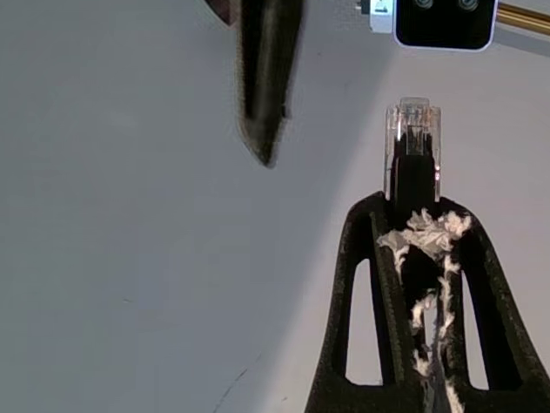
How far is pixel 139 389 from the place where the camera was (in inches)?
13.72

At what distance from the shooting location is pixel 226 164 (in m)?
0.407

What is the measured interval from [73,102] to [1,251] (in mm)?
118

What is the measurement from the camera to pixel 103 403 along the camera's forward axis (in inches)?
13.67

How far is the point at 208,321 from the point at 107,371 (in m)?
0.066

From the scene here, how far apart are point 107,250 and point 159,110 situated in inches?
4.34

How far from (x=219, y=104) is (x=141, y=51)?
0.078 meters

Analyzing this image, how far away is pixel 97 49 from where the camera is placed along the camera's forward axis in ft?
1.511

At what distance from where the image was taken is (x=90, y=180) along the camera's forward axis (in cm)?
41.3

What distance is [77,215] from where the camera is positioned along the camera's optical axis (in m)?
0.403

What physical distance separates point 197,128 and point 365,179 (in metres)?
0.126

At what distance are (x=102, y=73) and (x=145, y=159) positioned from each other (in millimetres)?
84

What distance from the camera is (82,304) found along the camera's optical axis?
1.232ft

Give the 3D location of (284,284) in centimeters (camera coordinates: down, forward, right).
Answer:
(5.0, 36.6, 0.7)

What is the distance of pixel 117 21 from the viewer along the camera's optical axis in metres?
0.470

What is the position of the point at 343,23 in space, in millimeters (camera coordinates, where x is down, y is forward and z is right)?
(-142, 448, 55)

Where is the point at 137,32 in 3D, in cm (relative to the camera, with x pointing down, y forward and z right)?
(-13.2, 46.4, -10.3)

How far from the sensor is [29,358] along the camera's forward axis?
0.365 m
